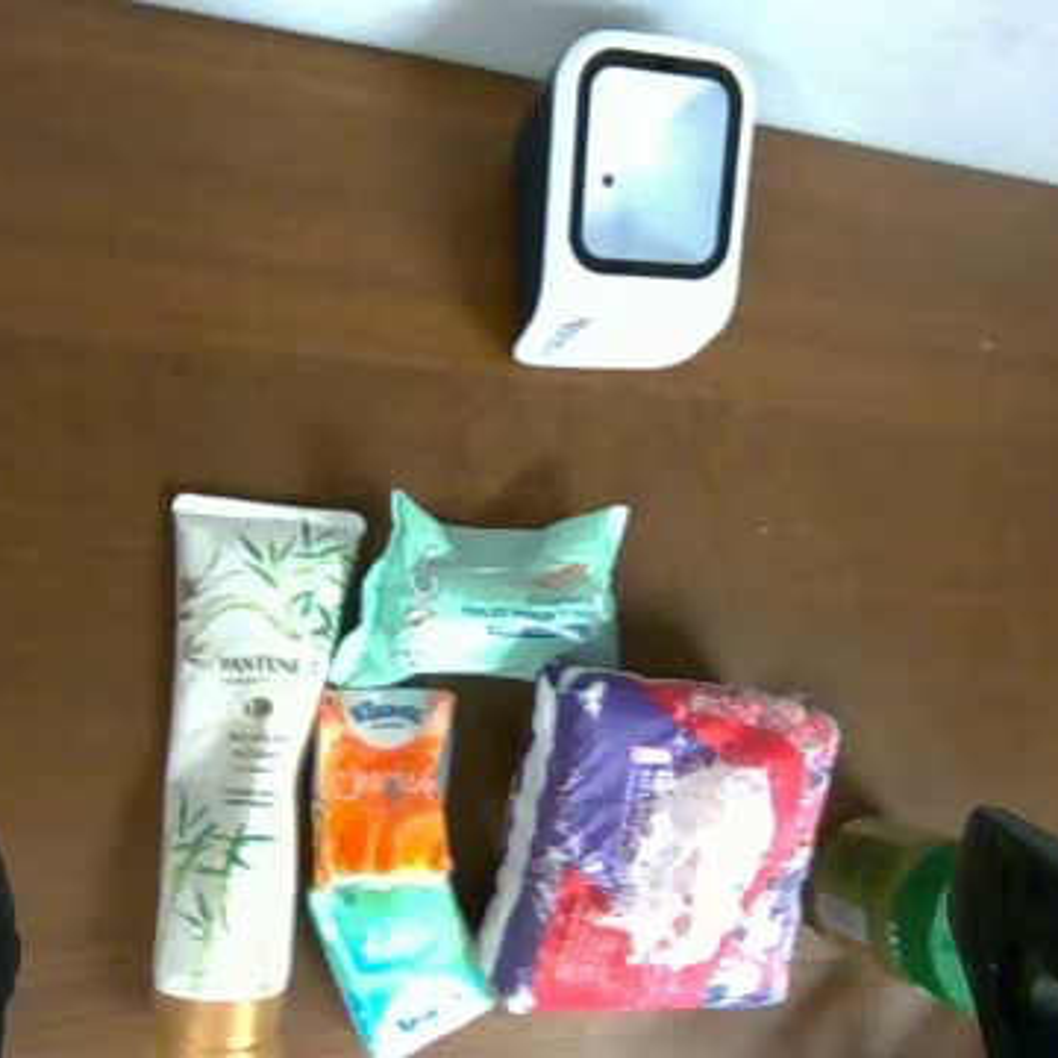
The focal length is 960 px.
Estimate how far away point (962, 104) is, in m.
0.477
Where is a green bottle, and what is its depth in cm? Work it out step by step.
Pixel: (886, 862)
Endpoints: (884, 967), (928, 834)
Size in the image = √((928 - 884)² + (967 - 834)²) = 140 px
Actual size ≈ 6.0 cm
Distance = focal length · actual size / size in the image = 960 · 6.0 / 140 = 41.1 cm
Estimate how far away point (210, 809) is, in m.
0.358
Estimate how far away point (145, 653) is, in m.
0.386
